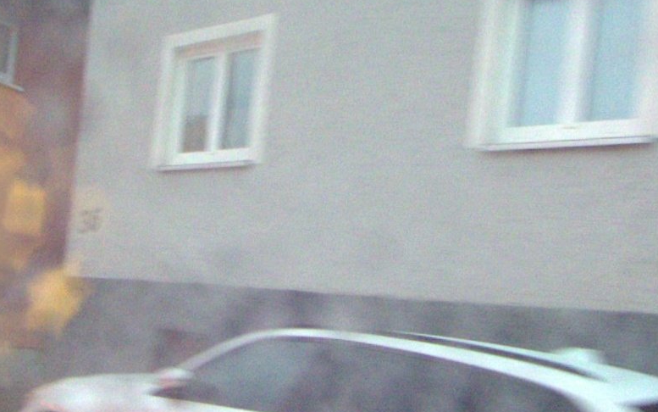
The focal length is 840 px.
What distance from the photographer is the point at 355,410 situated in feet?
12.9

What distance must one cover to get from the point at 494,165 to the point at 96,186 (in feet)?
14.3

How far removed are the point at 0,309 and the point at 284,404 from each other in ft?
37.2

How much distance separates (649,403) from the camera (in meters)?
3.47

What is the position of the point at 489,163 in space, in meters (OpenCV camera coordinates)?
(1.12, -0.27, 6.20)

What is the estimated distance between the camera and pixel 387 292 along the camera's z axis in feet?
21.0

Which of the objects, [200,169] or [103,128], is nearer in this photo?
[200,169]

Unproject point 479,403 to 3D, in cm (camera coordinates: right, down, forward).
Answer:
(66, 84, 368)

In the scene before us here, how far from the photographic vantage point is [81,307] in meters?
8.41

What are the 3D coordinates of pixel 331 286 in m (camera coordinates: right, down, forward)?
(0.01, 0.63, 6.71)

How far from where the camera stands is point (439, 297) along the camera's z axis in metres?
6.18

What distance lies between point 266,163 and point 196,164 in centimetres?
96

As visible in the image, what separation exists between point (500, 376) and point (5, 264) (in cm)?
1223

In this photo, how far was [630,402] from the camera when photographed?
347 centimetres

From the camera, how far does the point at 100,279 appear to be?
842cm

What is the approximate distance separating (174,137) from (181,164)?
304 mm

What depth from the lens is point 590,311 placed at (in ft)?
18.1

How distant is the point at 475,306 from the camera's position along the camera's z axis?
5974 millimetres

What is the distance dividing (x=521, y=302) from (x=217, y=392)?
7.86ft
